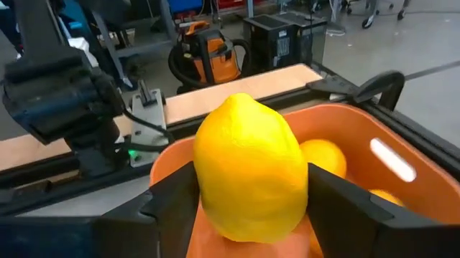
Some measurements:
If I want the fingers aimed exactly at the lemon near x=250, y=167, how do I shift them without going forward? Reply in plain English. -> Getting the TCP in line with the lemon near x=250, y=167 takes 0.1 inches left and 0.5 inches up.
